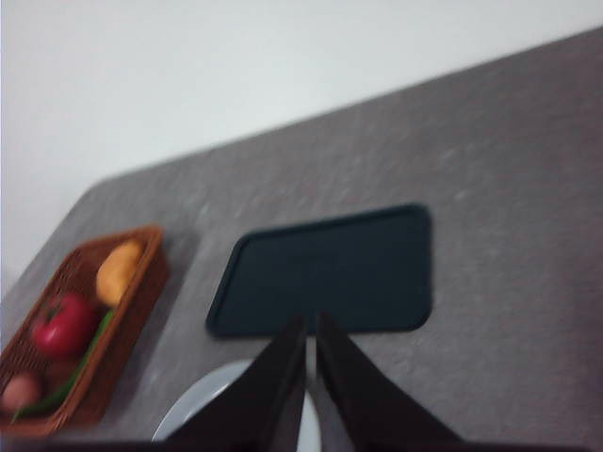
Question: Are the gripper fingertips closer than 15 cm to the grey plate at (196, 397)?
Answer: nope

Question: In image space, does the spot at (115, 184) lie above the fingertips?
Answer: yep

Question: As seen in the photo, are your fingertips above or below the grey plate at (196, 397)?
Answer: above

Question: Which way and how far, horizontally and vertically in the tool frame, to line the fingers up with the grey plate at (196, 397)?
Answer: left 11.6 cm, down 25.3 cm

